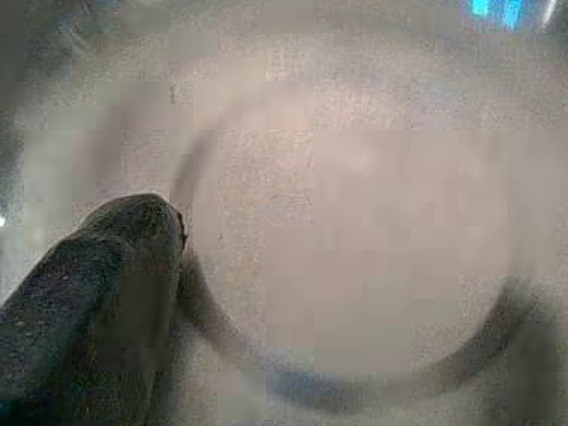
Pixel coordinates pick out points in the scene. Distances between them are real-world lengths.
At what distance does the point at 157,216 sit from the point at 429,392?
0.188 feet

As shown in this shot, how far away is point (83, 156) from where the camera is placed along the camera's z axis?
0.126 metres

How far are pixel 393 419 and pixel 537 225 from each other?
46 mm

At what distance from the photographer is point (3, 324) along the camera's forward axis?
6.4 cm

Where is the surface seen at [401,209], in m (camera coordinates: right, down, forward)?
(0.023, -0.001, 0.117)

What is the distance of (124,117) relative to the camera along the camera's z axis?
0.129 m

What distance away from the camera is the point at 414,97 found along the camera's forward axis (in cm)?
12.8

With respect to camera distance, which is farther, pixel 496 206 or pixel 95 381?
pixel 496 206

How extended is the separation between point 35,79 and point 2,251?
3.5 centimetres

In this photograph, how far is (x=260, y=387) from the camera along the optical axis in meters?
0.109

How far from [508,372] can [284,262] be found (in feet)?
0.146

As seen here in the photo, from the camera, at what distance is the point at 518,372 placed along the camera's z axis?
0.107m

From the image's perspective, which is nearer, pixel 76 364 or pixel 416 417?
pixel 76 364

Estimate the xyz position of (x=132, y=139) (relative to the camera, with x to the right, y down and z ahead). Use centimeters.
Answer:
(-3.1, -1.5, 12.8)

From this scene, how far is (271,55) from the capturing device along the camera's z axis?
132 mm

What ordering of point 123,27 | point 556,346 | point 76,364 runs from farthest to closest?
point 123,27
point 556,346
point 76,364

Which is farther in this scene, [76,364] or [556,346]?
[556,346]

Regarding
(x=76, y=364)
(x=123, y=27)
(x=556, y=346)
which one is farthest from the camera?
(x=123, y=27)

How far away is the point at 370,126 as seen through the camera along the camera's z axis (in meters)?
0.125

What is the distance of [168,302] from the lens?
0.300 ft

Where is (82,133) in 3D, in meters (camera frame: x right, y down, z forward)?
(-0.041, -0.016, 0.127)

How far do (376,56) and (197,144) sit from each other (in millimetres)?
43

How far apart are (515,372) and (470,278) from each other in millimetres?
18
